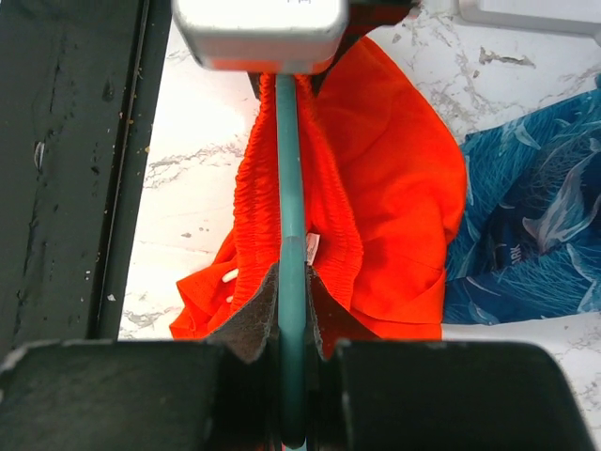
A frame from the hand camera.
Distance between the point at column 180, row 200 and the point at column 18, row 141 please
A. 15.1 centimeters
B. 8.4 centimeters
A.
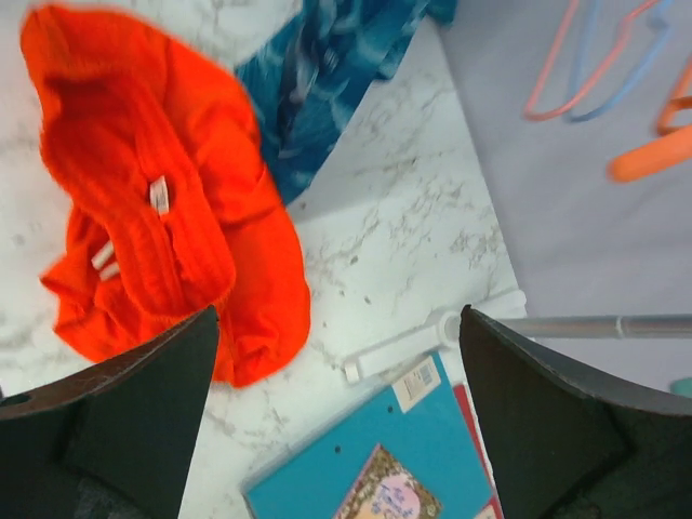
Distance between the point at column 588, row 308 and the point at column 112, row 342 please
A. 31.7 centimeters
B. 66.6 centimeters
B.
